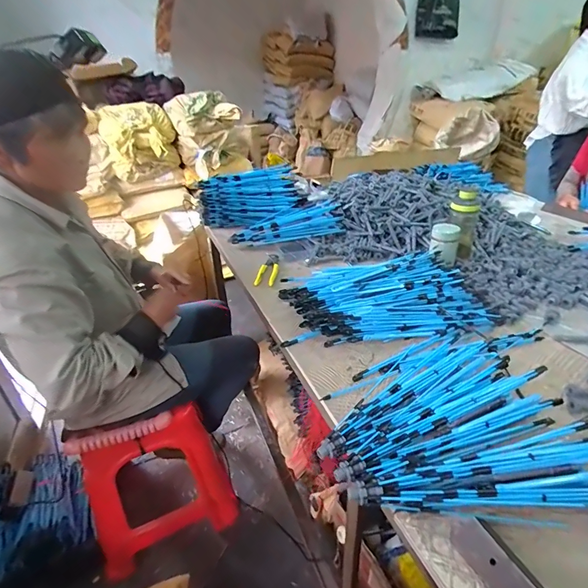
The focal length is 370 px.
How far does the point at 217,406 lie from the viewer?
3.420 feet

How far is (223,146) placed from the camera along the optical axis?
2122mm

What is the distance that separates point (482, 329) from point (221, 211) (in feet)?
2.856

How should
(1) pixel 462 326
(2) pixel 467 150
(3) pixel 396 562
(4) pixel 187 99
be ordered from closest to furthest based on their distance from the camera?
(1) pixel 462 326 → (3) pixel 396 562 → (4) pixel 187 99 → (2) pixel 467 150

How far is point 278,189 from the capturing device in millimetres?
1307

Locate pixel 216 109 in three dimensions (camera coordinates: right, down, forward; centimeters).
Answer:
(-41.1, -98.3, 194.3)

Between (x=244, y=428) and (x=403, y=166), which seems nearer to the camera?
(x=244, y=428)

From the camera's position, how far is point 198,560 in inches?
40.94

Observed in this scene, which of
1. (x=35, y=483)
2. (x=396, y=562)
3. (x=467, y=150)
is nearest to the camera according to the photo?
(x=396, y=562)

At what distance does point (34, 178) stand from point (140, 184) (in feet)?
4.889

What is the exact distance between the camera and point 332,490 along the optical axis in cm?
106.4

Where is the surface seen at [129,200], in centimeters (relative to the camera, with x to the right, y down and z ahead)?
(-91.7, -52.1, 203.3)

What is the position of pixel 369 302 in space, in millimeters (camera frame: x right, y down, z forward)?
(145, 17, 703)

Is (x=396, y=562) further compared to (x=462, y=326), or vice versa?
(x=396, y=562)

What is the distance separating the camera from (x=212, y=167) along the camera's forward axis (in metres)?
2.141

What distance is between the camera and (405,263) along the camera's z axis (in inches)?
30.24

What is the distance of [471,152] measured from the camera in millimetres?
2343

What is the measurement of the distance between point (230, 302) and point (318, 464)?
126.3 centimetres

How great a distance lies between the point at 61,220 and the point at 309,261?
1.898 feet

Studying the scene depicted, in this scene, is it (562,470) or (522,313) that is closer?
(562,470)

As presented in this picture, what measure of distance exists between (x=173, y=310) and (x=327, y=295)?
16.83 inches

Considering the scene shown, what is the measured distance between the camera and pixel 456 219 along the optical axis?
0.998 metres

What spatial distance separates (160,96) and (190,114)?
0.716 ft
